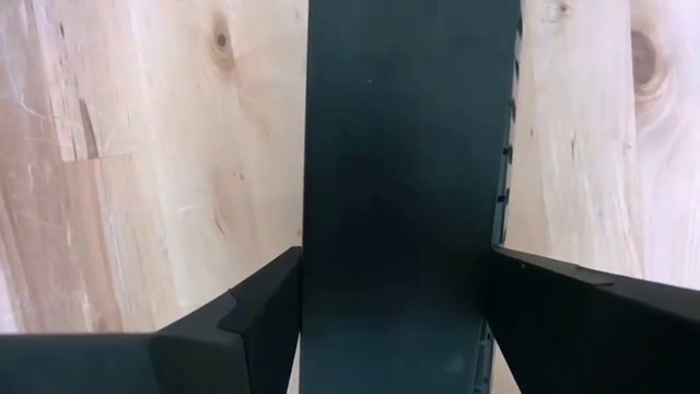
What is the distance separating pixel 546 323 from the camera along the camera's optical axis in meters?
0.072

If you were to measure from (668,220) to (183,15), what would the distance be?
24.2cm

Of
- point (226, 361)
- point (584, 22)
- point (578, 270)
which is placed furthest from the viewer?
point (584, 22)

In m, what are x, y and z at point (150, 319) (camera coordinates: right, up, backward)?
(-0.098, -0.058, -0.172)

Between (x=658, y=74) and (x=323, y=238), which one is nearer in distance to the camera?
(x=323, y=238)

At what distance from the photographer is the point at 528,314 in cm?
7.7

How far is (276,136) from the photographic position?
0.535 feet

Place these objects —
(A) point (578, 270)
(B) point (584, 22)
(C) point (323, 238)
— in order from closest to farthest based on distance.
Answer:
(A) point (578, 270) → (C) point (323, 238) → (B) point (584, 22)

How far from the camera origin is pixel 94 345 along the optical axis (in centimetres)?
3.3

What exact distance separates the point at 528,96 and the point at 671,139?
0.222 feet

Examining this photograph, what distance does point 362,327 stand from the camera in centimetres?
9.3

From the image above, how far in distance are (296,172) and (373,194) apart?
0.270 ft

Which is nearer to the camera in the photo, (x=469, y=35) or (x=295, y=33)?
(x=469, y=35)

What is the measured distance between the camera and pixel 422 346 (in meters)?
0.095

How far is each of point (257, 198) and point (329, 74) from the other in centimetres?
9.3

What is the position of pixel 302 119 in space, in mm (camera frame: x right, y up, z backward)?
(-23, 36, -162)

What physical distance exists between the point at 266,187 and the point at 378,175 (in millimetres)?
90

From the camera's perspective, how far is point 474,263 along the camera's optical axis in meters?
0.091

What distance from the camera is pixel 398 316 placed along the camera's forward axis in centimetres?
9.3

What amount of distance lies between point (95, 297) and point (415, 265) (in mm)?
166

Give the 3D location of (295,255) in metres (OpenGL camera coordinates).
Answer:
(-0.015, -0.015, -0.095)

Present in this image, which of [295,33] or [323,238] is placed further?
[295,33]

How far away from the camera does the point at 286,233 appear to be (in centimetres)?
16.7
